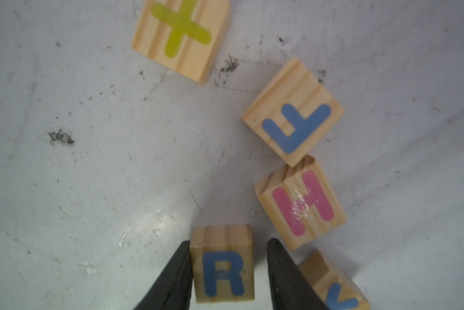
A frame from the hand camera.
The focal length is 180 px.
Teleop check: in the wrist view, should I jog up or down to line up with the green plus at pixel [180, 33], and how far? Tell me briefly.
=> 9 cm up in the tool frame.
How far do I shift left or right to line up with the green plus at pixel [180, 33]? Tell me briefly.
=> Roughly 2 cm left.
